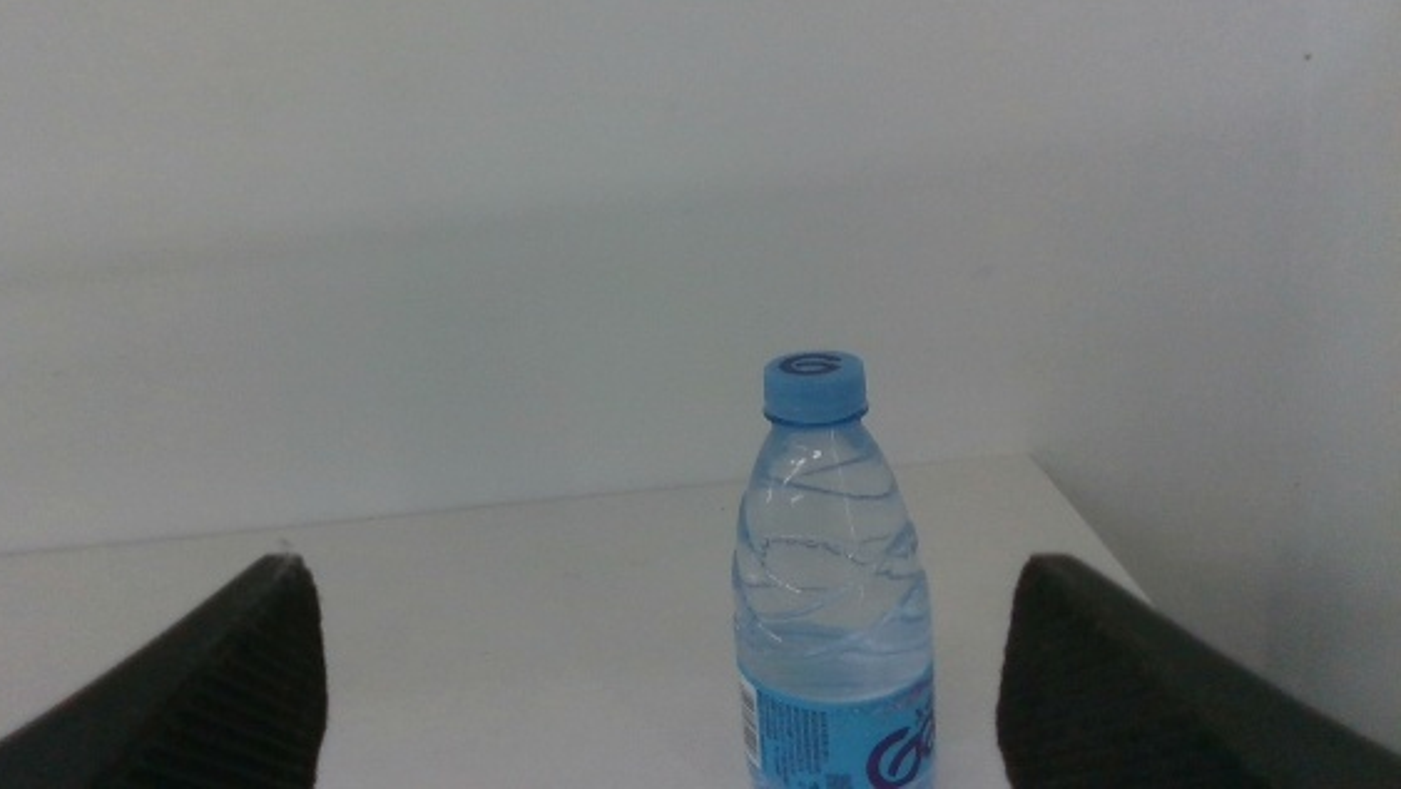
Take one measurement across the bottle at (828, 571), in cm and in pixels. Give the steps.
Physical size ≈ 6.1 cm
Endpoints: (732, 576), (921, 567)
Size in the image = √((921 − 732)² + (576 − 567)²) = 189 px
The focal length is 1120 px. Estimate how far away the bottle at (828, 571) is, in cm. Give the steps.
Depth = focal length × physical size ÷ size in the image = 1120 × 6.1 ÷ 189 = 36.1 cm
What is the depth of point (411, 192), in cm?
61.4
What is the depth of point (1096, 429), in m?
0.65
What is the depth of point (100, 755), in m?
0.08
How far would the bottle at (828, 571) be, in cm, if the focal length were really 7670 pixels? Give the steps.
Depth = focal length × physical size ÷ size in the image = 7670 × 6.1 ÷ 189 = 247.6 cm
